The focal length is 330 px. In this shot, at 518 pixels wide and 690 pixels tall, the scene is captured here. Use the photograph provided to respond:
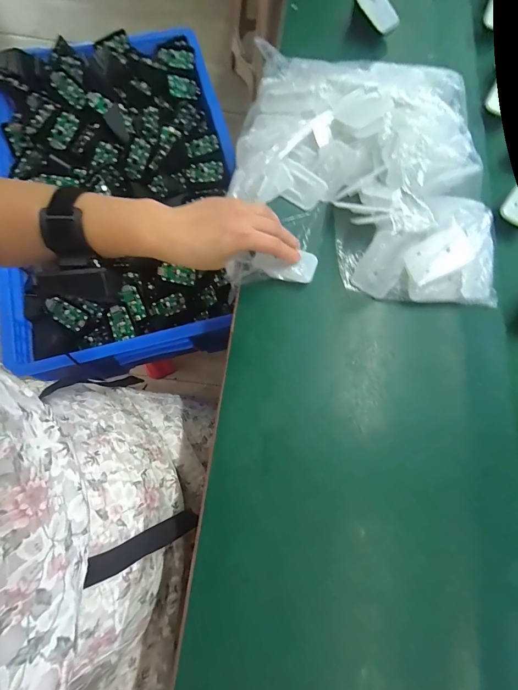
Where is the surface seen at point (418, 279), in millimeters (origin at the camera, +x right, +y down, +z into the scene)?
(168, -69, 347)

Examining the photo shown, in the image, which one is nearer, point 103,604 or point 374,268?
point 103,604

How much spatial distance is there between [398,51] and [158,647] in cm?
81.9

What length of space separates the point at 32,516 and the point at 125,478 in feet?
0.503

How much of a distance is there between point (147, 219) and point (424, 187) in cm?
29.6

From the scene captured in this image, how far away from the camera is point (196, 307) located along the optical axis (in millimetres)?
562

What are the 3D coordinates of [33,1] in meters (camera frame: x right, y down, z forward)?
(-0.903, -1.379, 1.320)

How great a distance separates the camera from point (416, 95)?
387 mm

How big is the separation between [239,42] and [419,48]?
1.098 m

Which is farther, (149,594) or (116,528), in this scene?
(149,594)

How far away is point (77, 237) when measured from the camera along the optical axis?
0.933 ft

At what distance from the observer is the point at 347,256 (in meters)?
0.378

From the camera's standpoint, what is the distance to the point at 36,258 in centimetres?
30.6

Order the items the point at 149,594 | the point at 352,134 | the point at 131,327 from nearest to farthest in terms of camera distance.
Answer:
the point at 149,594
the point at 352,134
the point at 131,327

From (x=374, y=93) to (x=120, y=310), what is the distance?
44.6cm

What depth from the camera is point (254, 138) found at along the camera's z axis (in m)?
0.396

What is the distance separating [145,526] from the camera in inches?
13.19

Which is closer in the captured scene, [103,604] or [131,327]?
[103,604]

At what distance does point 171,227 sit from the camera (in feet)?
0.970

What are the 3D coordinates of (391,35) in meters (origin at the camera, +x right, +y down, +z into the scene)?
(0.188, -0.440, 0.467)

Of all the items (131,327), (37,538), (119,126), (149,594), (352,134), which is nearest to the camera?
(37,538)

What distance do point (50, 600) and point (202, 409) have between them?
0.295 m

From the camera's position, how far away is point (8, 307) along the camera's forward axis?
46.8 cm
